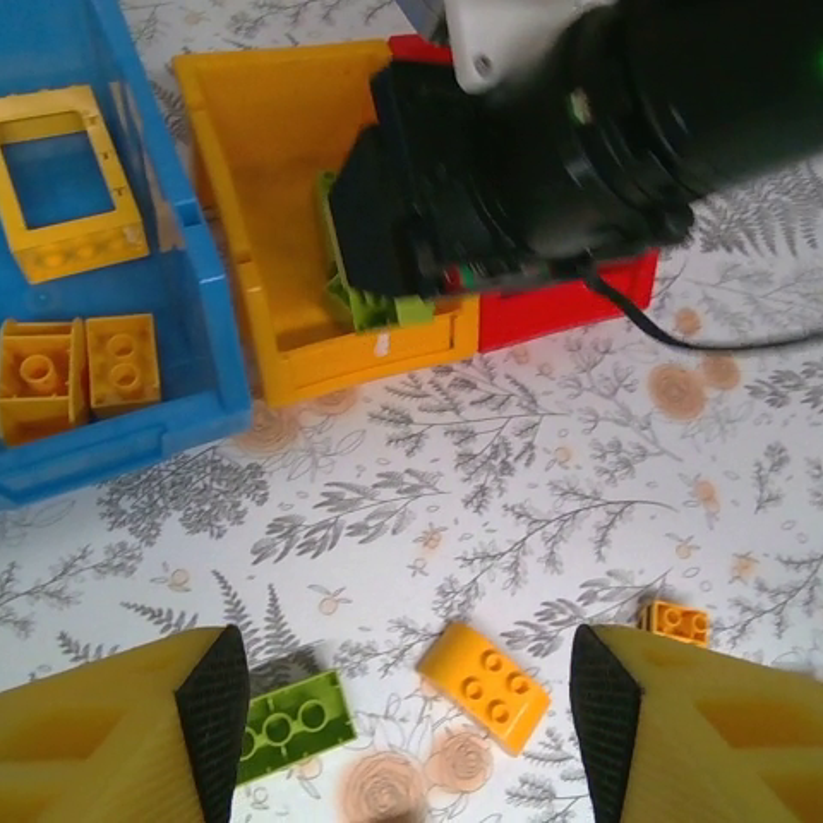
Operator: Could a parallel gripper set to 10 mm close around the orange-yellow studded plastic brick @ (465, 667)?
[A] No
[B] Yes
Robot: A
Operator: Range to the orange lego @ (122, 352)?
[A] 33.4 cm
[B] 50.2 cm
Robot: A
